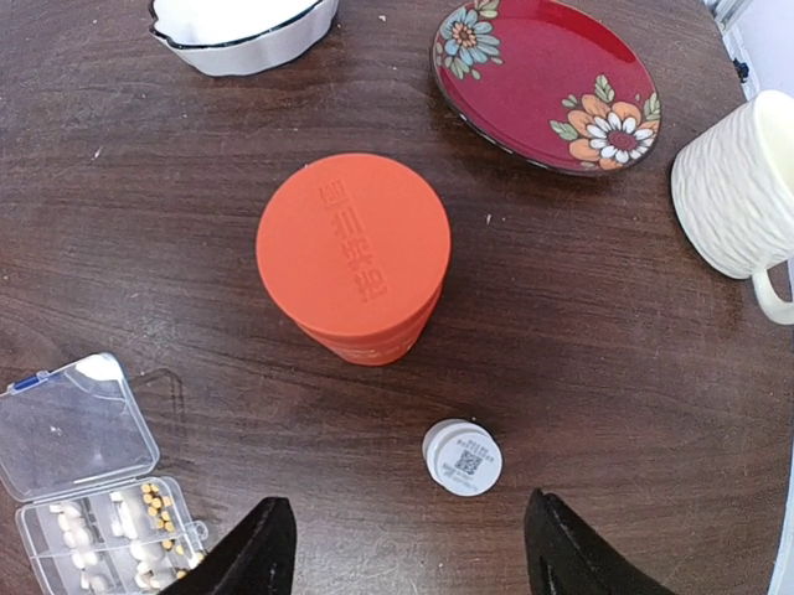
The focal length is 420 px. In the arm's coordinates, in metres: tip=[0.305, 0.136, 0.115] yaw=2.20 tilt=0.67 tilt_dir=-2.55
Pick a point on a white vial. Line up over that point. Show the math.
White vial: pixel (462, 456)
Spot straight below the gripper: (403, 462)
Offset right in the picture ≈ 0.022 m
Offset up in the picture ≈ 0.008 m
Picture right, in the arm's axes = (cos(yaw), sin(yaw)) = (cos(2.20), sin(2.20)) = (-0.589, 0.808)
Picture up, in the arm's axes = (-sin(yaw), cos(yaw)) = (-0.808, -0.589)
Move = offset right × picture right + offset up × picture up = 0.022 × (-0.589, 0.808) + 0.008 × (-0.808, -0.589) = (-0.019, 0.013) m
Goal = tip + move = (0.305, 0.136) + (-0.019, 0.013) = (0.286, 0.149) m
Distance to move = √((-0.019)² + 0.013²) = 0.023 m
Lined up before moving (within 0.02 m)? 0.023 ≥ 0.02, so no
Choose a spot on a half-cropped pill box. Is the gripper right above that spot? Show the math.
Half-cropped pill box: pixel (68, 422)
Spot straight below the gripper: (403, 462)
Offset right in the picture ≈ -0.178 m
Offset up in the picture ≈ 0.010 m
Picture right, in the arm's axes = (cos(yaw), sin(yaw)) = (cos(2.20), sin(2.20)) = (-0.589, 0.808)
Picture up, in the arm's axes = (-sin(yaw), cos(yaw)) = (-0.808, -0.589)
Move = offset right × picture right + offset up × picture up = -0.178 × (-0.589, 0.808) + 0.010 × (-0.808, -0.589) = (0.097, -0.150) m
Goal = tip + move = (0.305, 0.136) + (0.097, -0.150) = (0.402, -0.014) m
Distance to move = √(0.097² + (-0.150)²) = 0.179 m
Lined up (within 0.02 m)? 0.179 ≥ 0.02, so no
